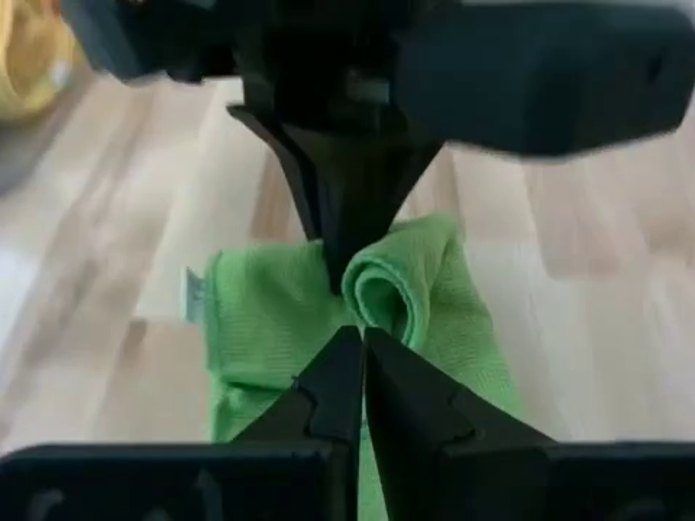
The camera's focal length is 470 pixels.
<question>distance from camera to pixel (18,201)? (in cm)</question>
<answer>24.7 centimetres.</answer>
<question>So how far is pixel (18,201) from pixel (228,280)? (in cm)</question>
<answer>16.4 centimetres.</answer>
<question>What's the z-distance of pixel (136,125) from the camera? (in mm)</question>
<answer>282 millimetres.</answer>
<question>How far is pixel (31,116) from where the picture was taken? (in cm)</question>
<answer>29.0 centimetres.</answer>
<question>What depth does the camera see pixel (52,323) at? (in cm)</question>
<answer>19.8 centimetres.</answer>
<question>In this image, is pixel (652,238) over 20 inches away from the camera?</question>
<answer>Nope.</answer>
